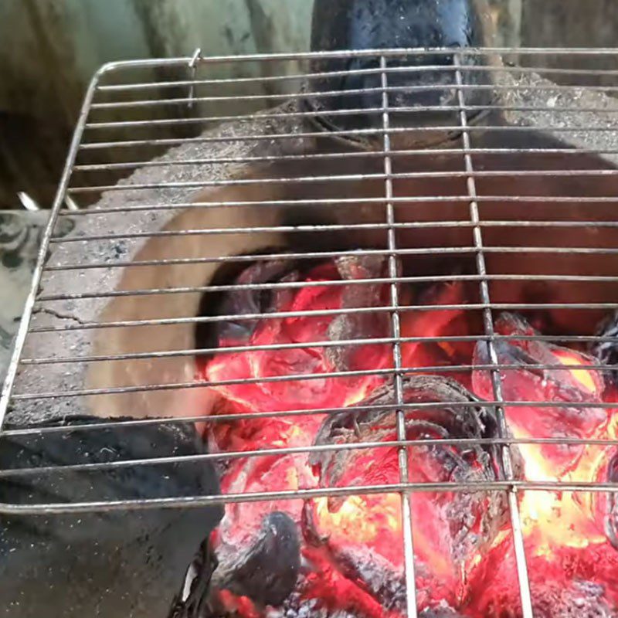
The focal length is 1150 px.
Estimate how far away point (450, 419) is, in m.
0.397
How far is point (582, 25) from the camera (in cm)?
55.9
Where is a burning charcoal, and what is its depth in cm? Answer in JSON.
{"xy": [433, 513], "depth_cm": 39.1}
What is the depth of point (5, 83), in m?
0.584
